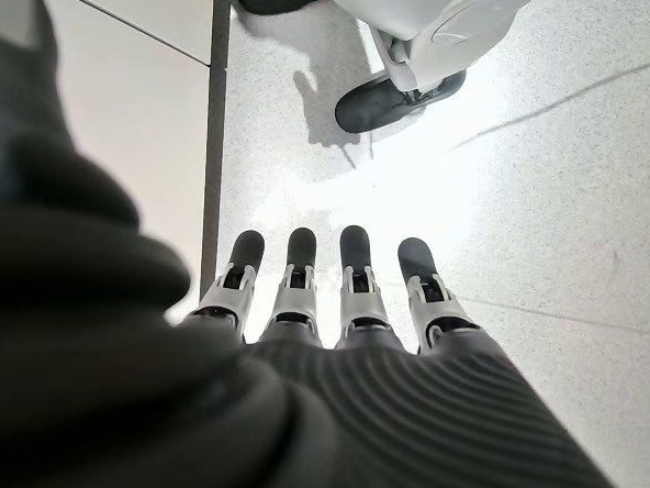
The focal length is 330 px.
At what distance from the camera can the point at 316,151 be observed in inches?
19.34

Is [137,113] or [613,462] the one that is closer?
[137,113]

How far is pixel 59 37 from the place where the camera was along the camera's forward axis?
0.227 meters

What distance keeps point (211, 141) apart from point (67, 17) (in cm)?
23.6

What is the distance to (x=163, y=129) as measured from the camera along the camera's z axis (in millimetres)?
353

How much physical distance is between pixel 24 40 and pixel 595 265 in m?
0.664

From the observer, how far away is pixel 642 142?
448 millimetres

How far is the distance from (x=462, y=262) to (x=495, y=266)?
0.153ft

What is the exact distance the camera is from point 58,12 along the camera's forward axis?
8.78 inches

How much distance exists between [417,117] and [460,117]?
5.7cm

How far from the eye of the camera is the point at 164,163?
36.5 cm

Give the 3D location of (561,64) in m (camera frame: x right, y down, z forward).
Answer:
(0.305, -0.233, 0.443)

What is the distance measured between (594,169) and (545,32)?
191 mm

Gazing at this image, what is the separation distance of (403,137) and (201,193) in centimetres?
30.0

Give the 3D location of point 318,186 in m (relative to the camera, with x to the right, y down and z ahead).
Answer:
(-0.009, -0.089, 0.503)

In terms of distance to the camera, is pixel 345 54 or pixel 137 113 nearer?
pixel 137 113

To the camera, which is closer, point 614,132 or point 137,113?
point 137,113

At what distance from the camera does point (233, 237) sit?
1.733ft

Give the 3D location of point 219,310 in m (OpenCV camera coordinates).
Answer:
(-0.032, 0.020, 0.095)

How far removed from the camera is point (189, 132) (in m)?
0.400

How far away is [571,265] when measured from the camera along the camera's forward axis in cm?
49.6
